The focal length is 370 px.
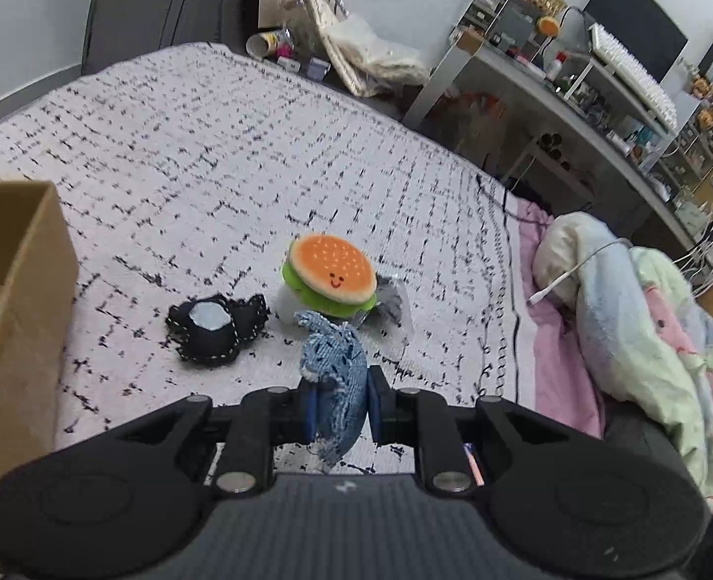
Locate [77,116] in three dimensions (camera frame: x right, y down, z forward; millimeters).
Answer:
(-324, -203, 302)

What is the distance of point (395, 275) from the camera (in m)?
0.329

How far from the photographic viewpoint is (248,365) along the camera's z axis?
224 mm

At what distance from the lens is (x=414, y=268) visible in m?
0.349

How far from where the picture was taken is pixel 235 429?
0.255 feet

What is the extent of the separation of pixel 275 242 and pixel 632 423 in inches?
16.64

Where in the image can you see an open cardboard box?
(26,302)

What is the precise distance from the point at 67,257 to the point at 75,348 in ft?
0.197

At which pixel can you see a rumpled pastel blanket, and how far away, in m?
(646, 322), 0.322 m

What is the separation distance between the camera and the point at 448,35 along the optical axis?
835 mm

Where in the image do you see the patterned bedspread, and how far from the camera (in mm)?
(199, 164), 336 mm

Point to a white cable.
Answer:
[567, 274]

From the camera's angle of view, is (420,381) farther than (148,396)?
Yes

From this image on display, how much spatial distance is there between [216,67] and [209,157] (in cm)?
29.1

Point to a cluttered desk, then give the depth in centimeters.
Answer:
(571, 85), 68.6 centimeters

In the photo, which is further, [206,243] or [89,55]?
[89,55]

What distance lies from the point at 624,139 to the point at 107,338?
1189mm

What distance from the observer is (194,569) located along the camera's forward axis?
37mm

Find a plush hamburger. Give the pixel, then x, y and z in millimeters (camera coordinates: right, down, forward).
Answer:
(330,272), at (-15, -10, 214)

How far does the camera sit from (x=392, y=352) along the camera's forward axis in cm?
27.4

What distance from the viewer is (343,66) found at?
0.694 meters

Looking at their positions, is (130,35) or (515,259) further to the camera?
(130,35)

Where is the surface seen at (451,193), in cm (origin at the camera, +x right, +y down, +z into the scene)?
(13.6, -13.8, 50.2)
